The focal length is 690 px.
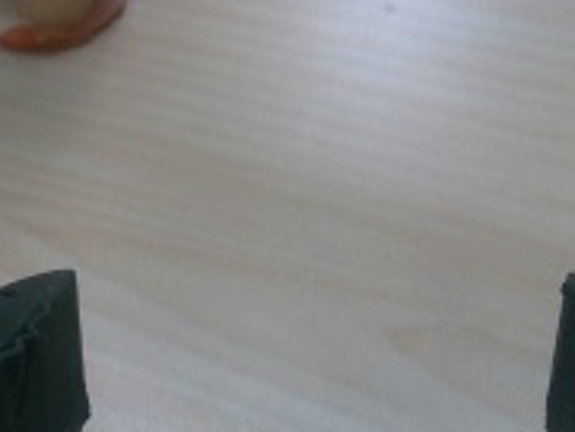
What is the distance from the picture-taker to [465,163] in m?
0.20

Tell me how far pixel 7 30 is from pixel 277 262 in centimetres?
11.5

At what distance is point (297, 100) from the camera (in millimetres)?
207

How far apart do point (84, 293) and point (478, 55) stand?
0.14m

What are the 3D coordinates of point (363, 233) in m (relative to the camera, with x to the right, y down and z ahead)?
(0.019, 0.005, 0.180)

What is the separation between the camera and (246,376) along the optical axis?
0.508 ft

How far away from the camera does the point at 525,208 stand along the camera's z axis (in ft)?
0.61

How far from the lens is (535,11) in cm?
23.5

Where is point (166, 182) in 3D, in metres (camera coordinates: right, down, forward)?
(-0.033, -0.009, 0.187)

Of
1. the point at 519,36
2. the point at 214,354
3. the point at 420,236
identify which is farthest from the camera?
the point at 519,36

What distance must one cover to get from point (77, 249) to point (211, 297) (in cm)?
3.7

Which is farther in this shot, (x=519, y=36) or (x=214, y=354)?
(x=519, y=36)

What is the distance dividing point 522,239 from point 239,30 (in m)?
0.11

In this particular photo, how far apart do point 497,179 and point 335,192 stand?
0.04 meters

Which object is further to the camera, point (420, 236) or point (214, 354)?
point (420, 236)

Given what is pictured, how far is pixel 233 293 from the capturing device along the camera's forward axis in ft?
0.55

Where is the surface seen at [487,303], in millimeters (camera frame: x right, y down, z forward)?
(48, 21, 169)

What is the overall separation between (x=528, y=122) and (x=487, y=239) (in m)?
0.05

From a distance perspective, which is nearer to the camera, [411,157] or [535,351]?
[535,351]

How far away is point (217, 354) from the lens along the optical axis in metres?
0.16

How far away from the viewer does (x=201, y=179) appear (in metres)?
0.19

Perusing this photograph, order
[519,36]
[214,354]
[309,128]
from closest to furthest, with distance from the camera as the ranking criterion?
[214,354]
[309,128]
[519,36]

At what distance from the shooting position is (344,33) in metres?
0.23
